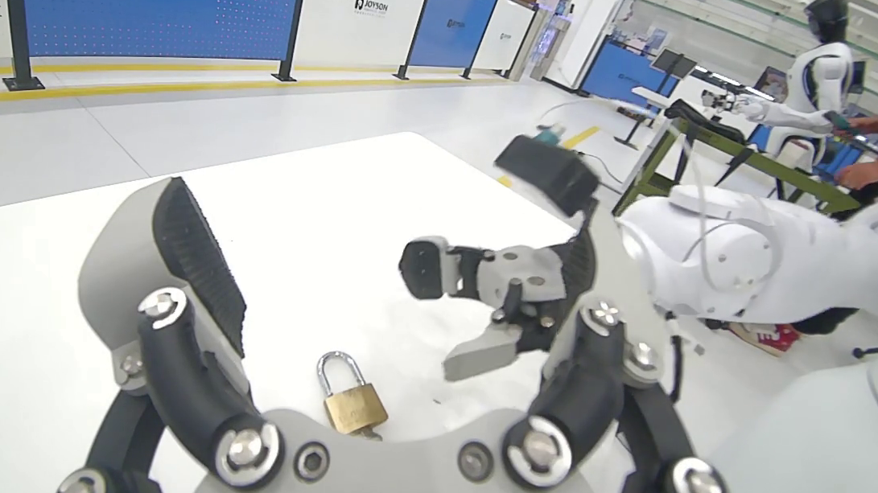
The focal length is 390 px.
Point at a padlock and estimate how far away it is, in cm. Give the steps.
Position in the image: (354, 409)
Edge pixels: (325, 407), (369, 384)
Size in pixels = √((369 - 325)² + (407 - 384)²) = 50 px
True size ≈ 4.1 cm
Depth = focal length × true size / size in pixels = 390 × 4.1 / 50 = 32.0 cm
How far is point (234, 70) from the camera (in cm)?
250.7
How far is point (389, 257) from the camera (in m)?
0.513
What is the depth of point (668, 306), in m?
0.294
